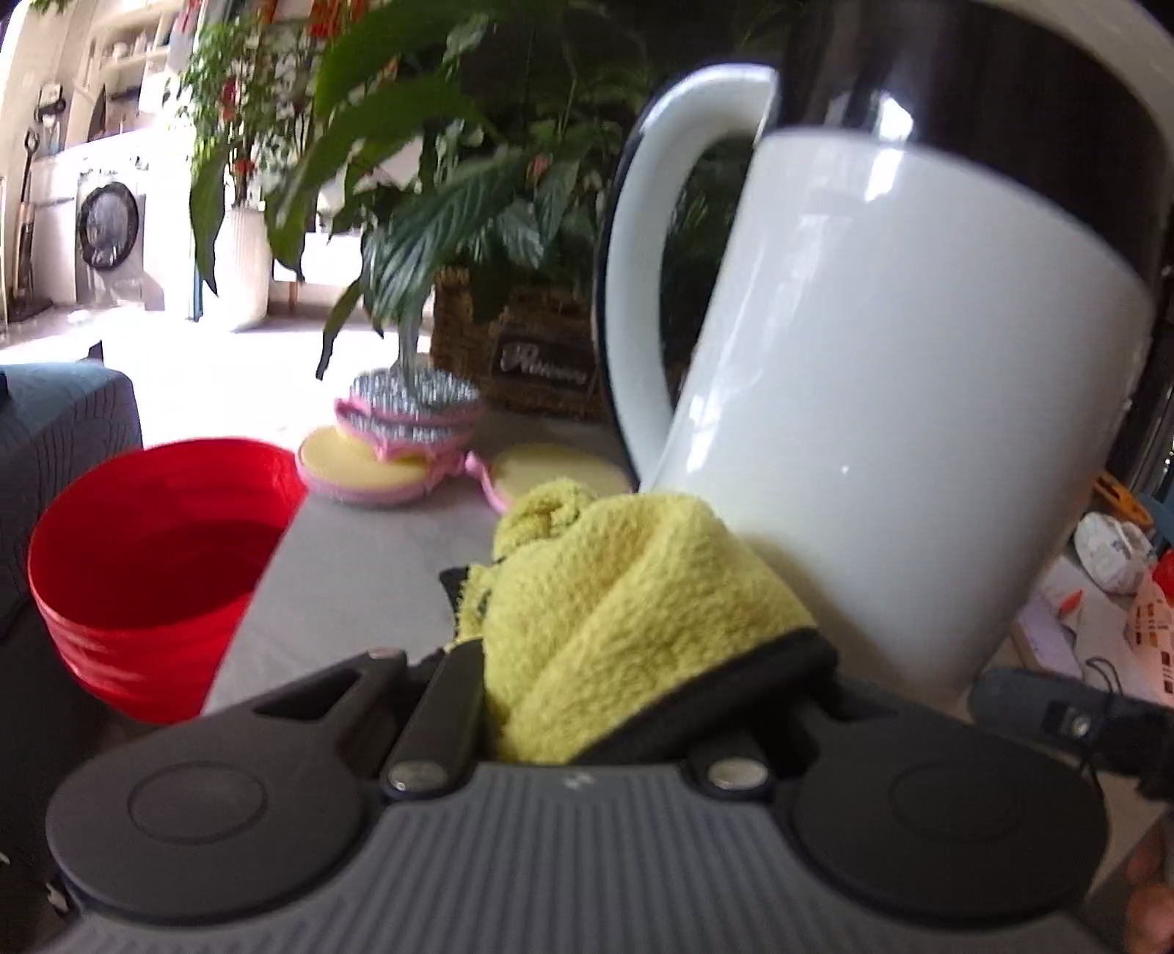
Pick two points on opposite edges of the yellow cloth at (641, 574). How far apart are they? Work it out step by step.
Actual size ≈ 4.6 cm
Edge pixels: (485, 661), (726, 528)
Apparent size = √((726 − 485)² + (661 − 528)²) = 275 px
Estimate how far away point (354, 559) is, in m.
0.310
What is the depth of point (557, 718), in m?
0.075
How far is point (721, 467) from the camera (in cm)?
12.5
